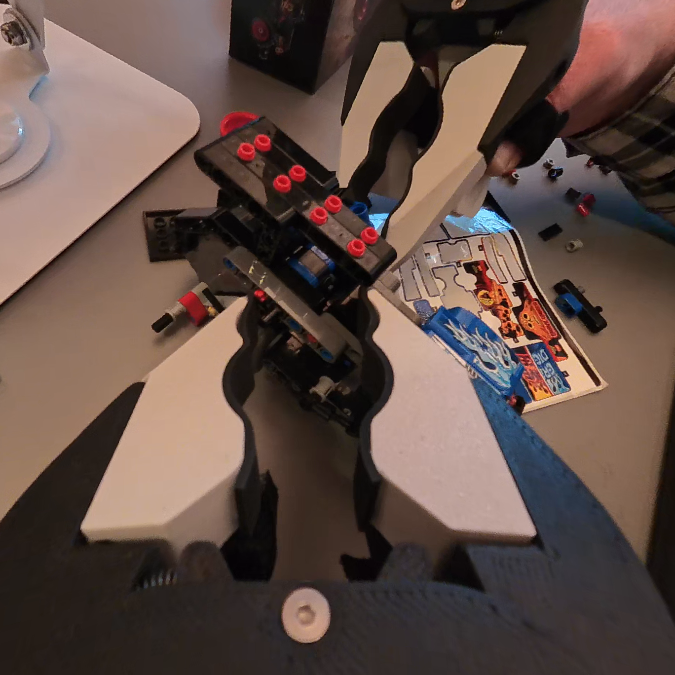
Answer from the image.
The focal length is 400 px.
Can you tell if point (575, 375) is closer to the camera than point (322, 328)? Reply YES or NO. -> NO.
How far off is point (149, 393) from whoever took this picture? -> Roughly 8.6 cm.
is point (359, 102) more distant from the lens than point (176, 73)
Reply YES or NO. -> NO.
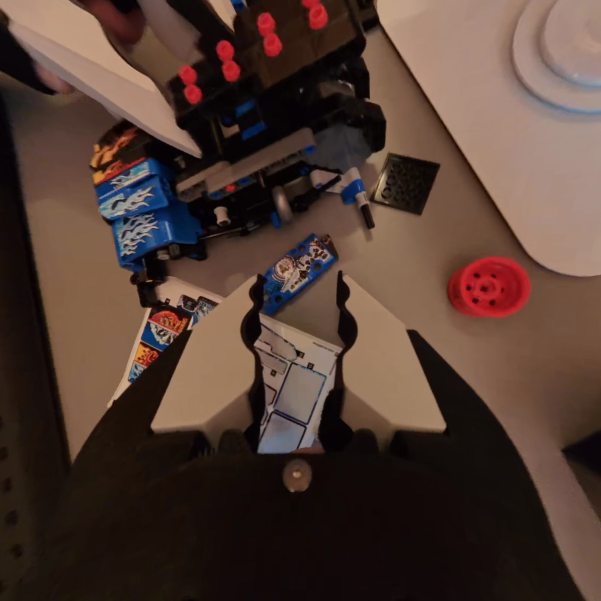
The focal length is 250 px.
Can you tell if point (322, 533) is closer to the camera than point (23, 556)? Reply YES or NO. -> YES.
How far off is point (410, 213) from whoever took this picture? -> Roughly 15.6 cm.
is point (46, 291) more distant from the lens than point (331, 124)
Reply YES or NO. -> YES.
